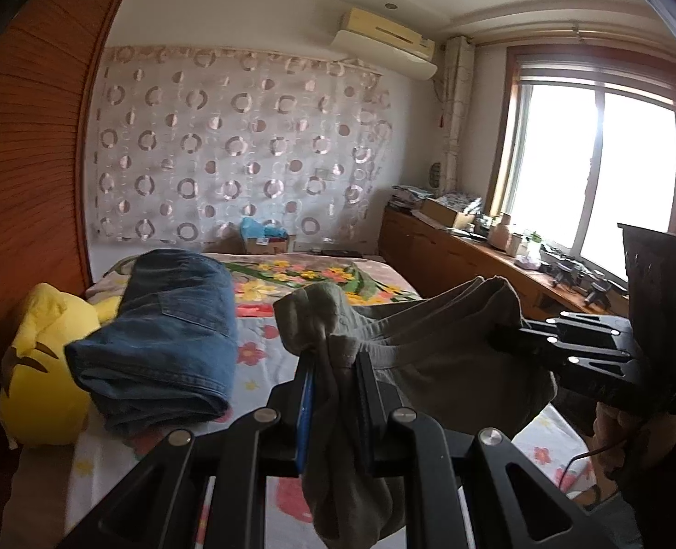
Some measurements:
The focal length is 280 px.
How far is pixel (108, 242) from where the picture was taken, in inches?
~61.6in
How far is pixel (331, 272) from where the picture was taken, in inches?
~56.3in
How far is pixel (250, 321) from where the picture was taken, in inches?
~17.9in
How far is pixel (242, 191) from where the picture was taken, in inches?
~74.1in
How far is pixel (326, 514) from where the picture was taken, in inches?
~3.8in
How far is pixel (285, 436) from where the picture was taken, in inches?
~2.8in
